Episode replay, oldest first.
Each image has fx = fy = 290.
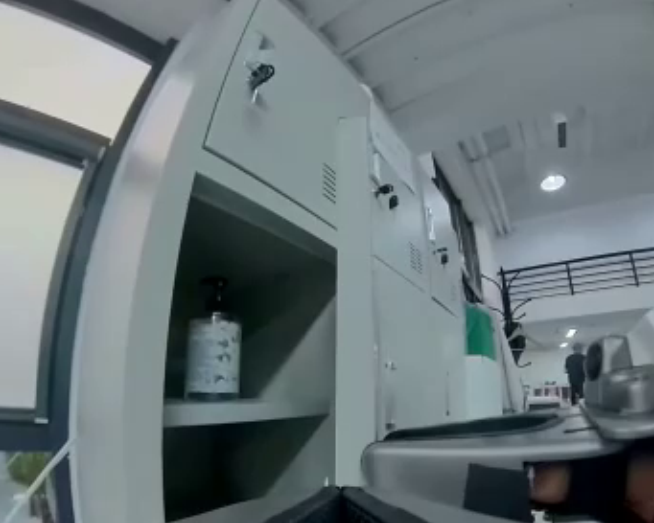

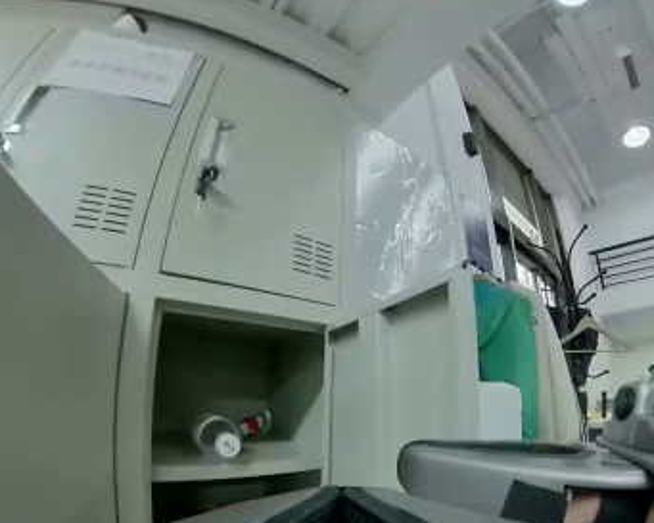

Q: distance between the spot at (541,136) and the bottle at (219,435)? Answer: roughly 545.0 centimeters
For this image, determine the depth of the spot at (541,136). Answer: Depth: 391.1 centimeters.
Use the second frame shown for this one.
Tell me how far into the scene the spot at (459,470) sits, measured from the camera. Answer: The camera is 8.4 centimeters from the spot at (459,470).
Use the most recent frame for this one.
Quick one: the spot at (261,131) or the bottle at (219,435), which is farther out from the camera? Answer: The farther one is the spot at (261,131).
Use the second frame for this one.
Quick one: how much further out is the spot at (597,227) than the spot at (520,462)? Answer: The spot at (597,227) is farther by 449.3 centimeters.
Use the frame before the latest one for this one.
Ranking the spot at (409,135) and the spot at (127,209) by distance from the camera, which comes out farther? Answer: I think the spot at (409,135).
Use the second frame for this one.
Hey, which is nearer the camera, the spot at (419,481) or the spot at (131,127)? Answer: Closer: the spot at (419,481)
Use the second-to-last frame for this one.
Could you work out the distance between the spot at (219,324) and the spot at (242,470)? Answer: I'd say 34.2 centimeters.
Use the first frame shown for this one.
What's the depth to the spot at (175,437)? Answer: Somewhere near 48.5 centimeters.
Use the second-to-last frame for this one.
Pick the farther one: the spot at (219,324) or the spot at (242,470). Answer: The spot at (242,470) is the farther one.
